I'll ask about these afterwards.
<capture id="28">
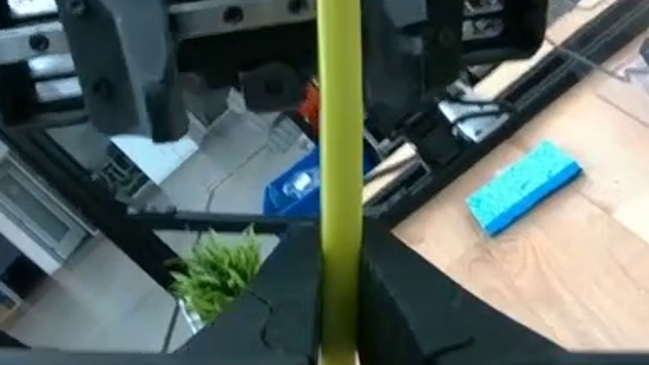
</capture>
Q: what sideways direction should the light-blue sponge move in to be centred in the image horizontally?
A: Left.
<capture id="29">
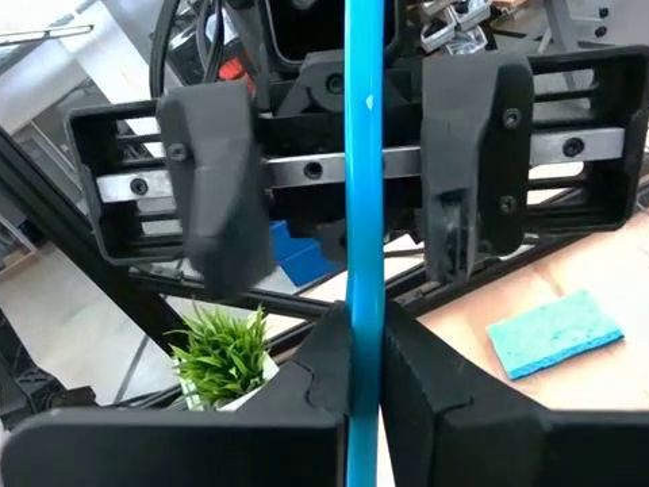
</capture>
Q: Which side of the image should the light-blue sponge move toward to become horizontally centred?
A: Left.
